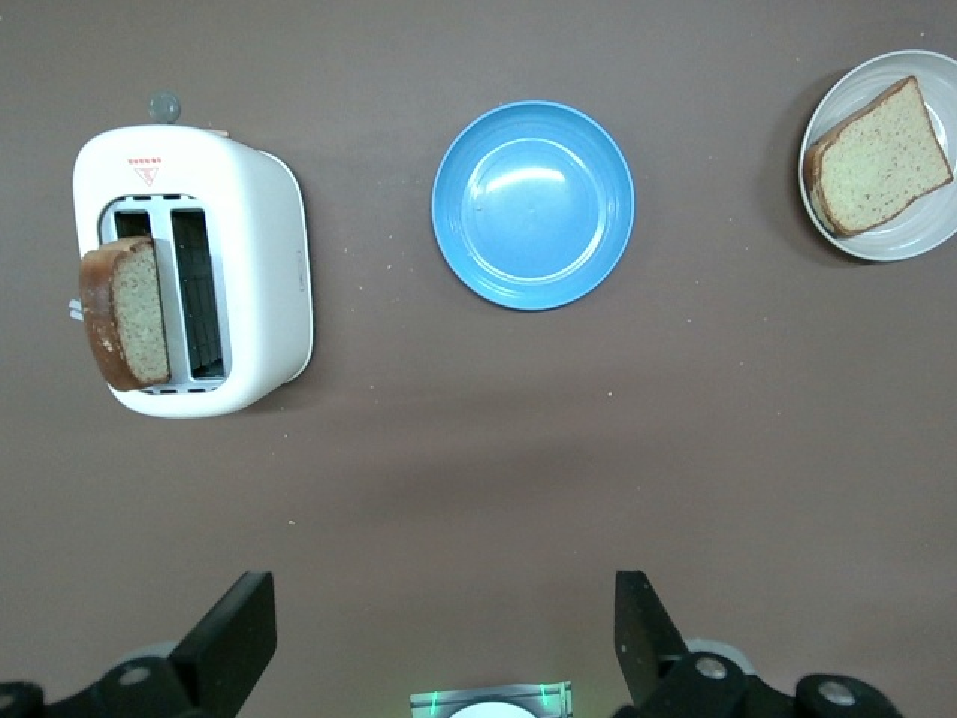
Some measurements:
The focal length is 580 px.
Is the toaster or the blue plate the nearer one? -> toaster
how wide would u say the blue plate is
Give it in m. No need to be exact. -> 0.20
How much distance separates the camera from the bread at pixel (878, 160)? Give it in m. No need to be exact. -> 0.56
